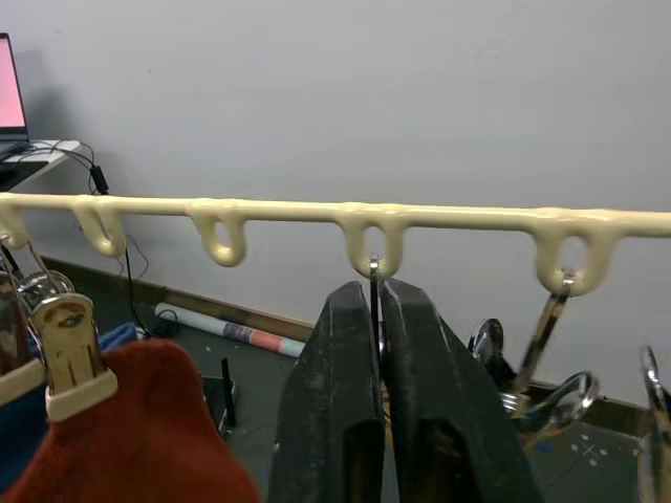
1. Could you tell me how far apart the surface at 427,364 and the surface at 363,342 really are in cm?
Estimated: 1 cm.
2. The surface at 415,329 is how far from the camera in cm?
Roughly 8 cm.
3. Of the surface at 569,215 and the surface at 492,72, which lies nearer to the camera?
The surface at 569,215.
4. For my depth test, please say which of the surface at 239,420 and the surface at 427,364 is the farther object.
Farther: the surface at 239,420
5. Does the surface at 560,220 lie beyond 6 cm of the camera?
Yes
